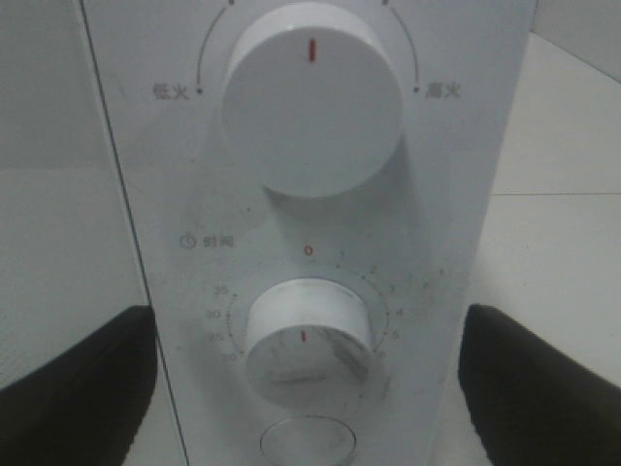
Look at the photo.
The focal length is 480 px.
Looking down the gripper's axis, how far ahead of the tips is the numbered dial seen at (309, 339)? Report lengths in centimeters.
0.7 centimeters
vertical offset, wrist-cam image, gripper line to the round button seen at (311, 109)
[A] down 5.8 centimeters [B] up 5.8 centimeters
[B]
